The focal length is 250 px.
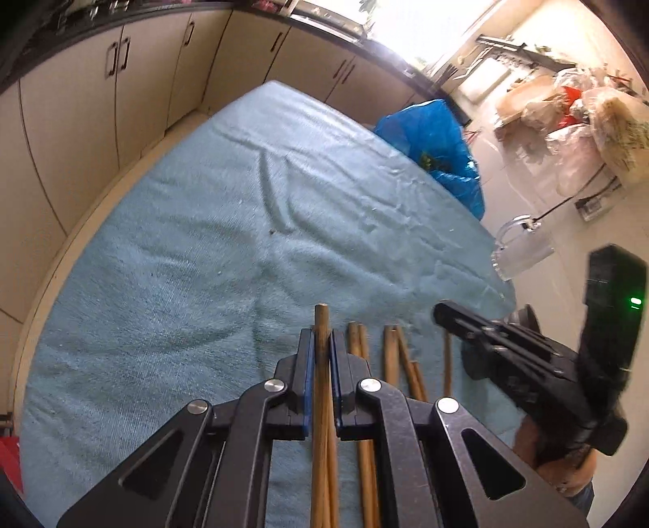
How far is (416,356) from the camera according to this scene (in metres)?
0.24

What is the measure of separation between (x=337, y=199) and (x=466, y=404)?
1.004ft

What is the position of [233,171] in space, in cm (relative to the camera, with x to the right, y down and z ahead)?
(-9.0, -10.2, 22.7)

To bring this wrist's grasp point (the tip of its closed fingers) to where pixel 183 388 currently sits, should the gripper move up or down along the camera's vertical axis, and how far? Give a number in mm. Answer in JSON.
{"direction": "down", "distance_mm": 40}

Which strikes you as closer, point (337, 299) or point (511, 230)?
point (337, 299)

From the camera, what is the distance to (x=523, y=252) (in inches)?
16.18

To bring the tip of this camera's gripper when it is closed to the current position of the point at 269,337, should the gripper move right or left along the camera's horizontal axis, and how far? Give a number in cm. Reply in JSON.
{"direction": "left", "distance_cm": 3.9}

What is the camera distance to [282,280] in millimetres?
204

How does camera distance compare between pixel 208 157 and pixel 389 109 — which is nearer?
pixel 208 157

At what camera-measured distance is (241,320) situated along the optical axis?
17.3 centimetres

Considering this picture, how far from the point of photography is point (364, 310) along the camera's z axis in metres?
0.23

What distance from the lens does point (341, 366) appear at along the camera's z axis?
0.295 ft

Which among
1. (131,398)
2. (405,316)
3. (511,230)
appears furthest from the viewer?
(511,230)

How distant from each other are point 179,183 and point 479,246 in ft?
1.78

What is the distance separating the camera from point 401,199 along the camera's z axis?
14.19 inches

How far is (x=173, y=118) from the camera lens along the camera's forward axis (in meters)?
1.01

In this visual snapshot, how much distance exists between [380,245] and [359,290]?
0.244 feet

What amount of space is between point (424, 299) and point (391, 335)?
0.279 feet

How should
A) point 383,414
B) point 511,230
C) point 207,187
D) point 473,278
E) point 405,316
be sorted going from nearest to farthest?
point 383,414, point 207,187, point 405,316, point 473,278, point 511,230

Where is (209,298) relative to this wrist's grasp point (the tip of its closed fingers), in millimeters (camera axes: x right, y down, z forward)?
(-81, -15, 37)

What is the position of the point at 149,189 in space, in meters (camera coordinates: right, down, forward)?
(-0.152, -0.073, 0.173)

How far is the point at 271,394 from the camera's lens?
73 mm

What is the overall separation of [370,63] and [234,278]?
4.323 feet

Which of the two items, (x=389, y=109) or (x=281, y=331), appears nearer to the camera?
(x=281, y=331)

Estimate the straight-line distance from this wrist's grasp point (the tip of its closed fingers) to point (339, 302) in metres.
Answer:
0.09

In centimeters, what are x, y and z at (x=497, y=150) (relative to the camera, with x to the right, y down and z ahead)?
(76.5, -52.6, 79.1)

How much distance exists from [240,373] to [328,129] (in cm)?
36.6
